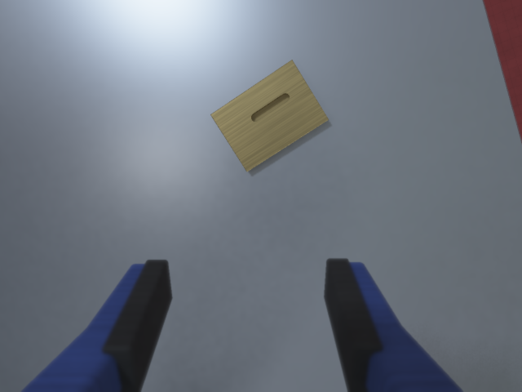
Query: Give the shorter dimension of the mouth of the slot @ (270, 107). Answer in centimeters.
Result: 0.7
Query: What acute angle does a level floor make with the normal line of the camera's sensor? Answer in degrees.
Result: 81
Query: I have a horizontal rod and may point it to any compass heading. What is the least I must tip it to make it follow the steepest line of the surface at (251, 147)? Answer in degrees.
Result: 0
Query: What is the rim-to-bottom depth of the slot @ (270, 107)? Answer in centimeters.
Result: 0.6
